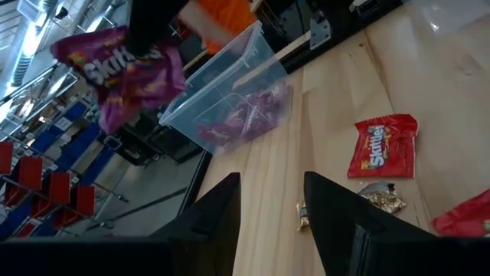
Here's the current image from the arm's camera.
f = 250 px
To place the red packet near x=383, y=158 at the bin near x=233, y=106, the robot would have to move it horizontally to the left in the image.
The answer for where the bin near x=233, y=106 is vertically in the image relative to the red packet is up.
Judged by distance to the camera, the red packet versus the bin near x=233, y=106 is closer.
